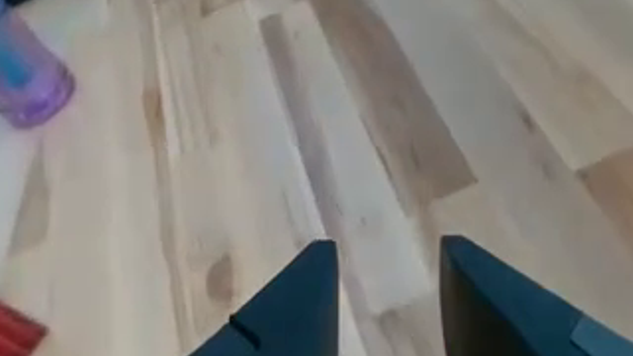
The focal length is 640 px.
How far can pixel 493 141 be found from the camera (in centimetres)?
35.9

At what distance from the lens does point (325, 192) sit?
0.379 metres

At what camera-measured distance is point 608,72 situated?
36.0 centimetres

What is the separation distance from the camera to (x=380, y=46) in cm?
44.1

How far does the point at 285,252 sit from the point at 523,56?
0.187 metres

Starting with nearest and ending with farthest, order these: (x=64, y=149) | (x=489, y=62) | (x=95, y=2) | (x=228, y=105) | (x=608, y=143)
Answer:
(x=608, y=143) < (x=489, y=62) < (x=228, y=105) < (x=64, y=149) < (x=95, y=2)

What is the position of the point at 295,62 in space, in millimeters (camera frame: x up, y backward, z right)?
(84, -462, -15)

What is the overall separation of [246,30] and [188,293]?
23.0 cm

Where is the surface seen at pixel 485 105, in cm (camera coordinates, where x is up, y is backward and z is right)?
(4.3, -37.6, 10.0)

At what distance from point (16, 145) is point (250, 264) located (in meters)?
0.267

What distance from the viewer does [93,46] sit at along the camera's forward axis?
1.884 ft

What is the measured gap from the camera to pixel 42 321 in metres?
0.395

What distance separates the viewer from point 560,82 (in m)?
0.368

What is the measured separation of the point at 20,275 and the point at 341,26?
279mm

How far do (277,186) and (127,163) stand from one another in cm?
12.9

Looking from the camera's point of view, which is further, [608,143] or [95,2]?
[95,2]

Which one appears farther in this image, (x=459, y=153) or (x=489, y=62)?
(x=489, y=62)

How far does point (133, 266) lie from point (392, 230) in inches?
6.42

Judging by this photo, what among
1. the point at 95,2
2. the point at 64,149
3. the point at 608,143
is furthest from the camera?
the point at 95,2

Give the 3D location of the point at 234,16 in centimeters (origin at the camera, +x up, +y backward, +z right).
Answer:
(13.3, -52.5, -6.7)

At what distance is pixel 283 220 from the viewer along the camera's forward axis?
1.239ft

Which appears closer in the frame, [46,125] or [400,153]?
[400,153]

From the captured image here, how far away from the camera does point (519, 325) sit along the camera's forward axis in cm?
7.3
